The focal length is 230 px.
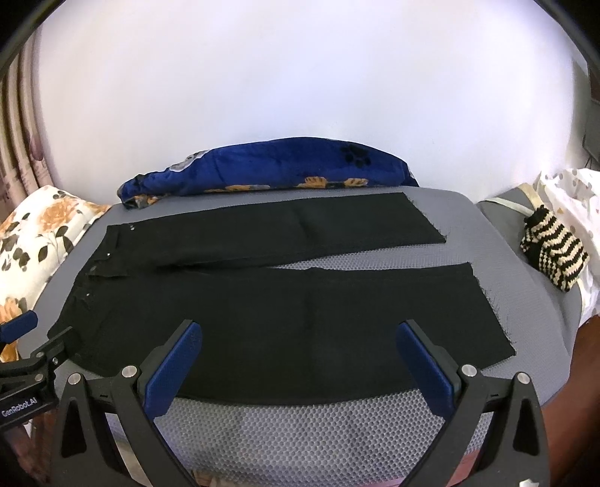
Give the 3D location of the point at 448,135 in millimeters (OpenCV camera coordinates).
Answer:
(440, -353, 508)

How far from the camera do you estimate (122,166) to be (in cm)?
58.2

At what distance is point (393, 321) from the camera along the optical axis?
0.274m

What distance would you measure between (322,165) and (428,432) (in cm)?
53.5

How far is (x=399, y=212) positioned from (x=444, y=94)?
0.404 metres

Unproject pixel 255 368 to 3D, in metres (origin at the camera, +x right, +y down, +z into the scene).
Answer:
(-0.050, 0.129, 0.236)

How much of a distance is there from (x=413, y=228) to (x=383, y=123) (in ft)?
1.027

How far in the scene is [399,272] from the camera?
0.339 metres

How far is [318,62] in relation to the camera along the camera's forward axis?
423 millimetres

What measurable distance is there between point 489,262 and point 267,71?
2.186 ft

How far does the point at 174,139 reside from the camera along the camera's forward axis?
54.7 cm

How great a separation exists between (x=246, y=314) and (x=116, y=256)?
336mm

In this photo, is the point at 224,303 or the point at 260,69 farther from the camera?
the point at 260,69

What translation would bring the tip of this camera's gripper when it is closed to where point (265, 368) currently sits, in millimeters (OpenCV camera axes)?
(-39, 91, 107)

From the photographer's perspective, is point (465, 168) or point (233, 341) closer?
point (233, 341)

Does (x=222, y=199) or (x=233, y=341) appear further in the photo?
(x=222, y=199)

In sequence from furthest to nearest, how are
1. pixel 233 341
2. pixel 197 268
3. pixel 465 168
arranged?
pixel 465 168 → pixel 197 268 → pixel 233 341

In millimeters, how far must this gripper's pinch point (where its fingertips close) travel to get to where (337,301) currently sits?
183

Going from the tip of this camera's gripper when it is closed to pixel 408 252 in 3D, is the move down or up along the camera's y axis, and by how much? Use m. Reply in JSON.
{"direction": "up", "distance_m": 0.040}

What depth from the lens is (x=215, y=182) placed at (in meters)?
0.523

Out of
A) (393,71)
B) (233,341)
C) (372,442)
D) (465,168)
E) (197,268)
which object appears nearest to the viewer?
(372,442)

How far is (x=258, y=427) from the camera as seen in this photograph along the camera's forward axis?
7.41 inches

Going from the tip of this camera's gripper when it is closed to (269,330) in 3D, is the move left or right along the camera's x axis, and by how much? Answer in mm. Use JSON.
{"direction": "left", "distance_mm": 37}

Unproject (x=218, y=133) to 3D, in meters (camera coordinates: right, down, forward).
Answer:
(-0.221, -0.334, 0.547)

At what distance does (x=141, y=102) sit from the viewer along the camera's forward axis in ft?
1.503

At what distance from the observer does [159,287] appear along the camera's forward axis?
323 mm

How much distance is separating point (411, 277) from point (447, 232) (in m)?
0.182
